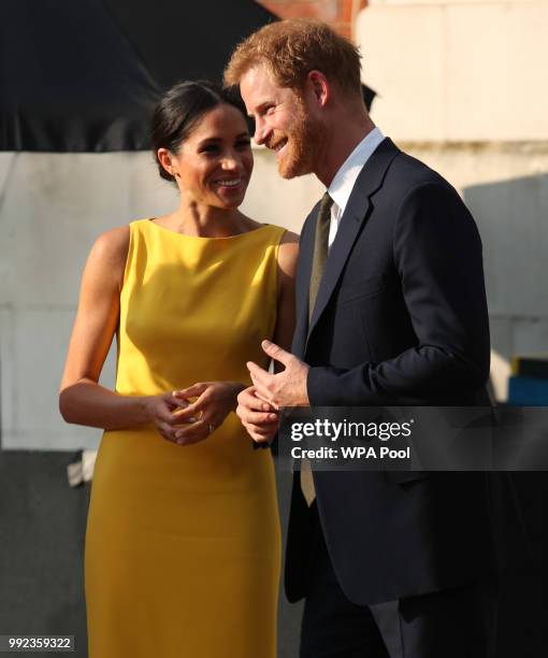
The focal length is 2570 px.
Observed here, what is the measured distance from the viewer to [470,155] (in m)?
10.7

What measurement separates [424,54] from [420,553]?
18.6ft

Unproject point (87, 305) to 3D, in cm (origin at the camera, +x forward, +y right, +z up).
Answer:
(714, -52, 6)

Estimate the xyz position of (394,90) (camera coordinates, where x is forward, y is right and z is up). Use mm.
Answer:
(10766, 506, 996)

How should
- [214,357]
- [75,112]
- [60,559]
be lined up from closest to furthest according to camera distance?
1. [214,357]
2. [75,112]
3. [60,559]

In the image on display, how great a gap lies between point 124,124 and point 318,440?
398 cm

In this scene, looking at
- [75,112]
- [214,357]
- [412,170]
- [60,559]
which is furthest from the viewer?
[60,559]

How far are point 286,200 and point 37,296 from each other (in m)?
1.19

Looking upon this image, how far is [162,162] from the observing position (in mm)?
7375

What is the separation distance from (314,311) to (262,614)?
1756mm

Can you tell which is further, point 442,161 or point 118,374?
point 442,161

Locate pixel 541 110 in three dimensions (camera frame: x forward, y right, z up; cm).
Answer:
(1072, 111, 91)

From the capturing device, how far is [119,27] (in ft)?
30.6

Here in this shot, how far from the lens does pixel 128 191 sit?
11.1m

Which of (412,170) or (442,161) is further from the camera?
(442,161)

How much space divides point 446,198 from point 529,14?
18.7ft

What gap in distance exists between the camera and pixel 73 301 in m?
11.2

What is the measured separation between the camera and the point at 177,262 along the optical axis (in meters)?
7.32

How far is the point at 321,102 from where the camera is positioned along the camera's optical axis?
5.69m

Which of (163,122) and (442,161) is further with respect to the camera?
(442,161)

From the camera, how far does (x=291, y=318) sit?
716 cm

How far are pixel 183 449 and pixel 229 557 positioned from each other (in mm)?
320

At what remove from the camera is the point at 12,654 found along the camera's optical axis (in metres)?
10.8
